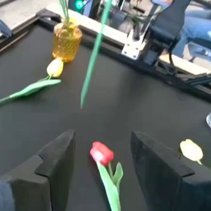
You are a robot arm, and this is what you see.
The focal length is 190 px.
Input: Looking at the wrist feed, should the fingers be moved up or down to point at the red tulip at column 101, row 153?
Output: down
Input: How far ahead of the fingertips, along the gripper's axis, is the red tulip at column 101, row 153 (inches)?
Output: 7.3
